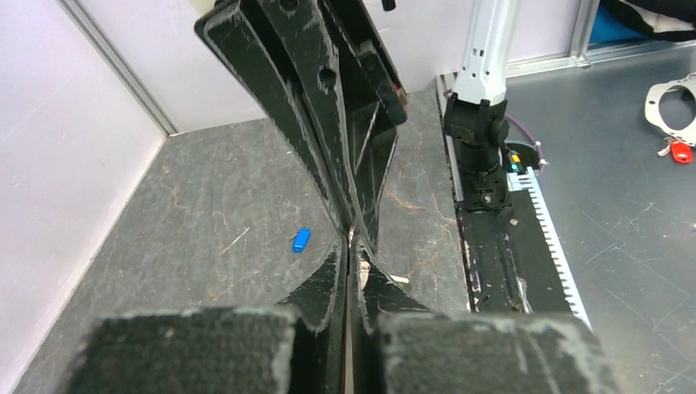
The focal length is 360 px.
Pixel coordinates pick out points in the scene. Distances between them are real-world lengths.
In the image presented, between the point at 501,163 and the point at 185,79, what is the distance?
748 mm

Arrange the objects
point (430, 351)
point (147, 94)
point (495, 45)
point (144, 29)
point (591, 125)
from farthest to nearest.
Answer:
point (147, 94) → point (144, 29) → point (591, 125) → point (495, 45) → point (430, 351)

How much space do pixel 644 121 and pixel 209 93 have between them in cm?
91.6

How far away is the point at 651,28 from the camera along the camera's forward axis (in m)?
0.68

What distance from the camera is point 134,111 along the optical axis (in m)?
0.88

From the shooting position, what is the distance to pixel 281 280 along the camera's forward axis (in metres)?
0.56

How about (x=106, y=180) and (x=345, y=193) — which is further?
(x=106, y=180)

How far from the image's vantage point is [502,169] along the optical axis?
1.932ft

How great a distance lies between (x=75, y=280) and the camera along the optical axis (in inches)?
26.33

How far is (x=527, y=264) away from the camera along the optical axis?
0.48 meters

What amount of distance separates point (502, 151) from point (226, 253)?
520mm

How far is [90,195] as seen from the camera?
0.74m

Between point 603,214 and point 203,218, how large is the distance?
684 mm

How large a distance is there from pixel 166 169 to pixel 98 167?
0.13 metres

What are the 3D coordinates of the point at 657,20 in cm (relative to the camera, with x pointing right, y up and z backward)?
(57.9, 33.9, -67.0)

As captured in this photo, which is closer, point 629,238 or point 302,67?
point 302,67

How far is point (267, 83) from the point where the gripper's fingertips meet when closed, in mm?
78

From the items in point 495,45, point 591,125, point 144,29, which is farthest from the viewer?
point 144,29

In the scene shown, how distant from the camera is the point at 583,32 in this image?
71.8cm

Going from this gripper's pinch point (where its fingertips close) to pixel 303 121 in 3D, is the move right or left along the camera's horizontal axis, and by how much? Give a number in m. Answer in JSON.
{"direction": "left", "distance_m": 0.021}

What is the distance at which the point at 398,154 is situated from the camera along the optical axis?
688mm

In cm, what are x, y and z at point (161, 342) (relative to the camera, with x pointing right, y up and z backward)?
(-1.7, -1.3, -3.1)

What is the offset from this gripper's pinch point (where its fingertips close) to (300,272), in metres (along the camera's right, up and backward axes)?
(-0.082, -0.100, -0.414)

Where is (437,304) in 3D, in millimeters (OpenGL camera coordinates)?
(113, -144, -478)

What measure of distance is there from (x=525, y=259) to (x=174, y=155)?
805 mm

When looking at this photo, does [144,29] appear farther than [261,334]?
Yes

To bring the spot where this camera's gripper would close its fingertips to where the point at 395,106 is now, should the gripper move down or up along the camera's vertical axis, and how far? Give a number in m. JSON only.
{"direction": "up", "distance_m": 0.070}
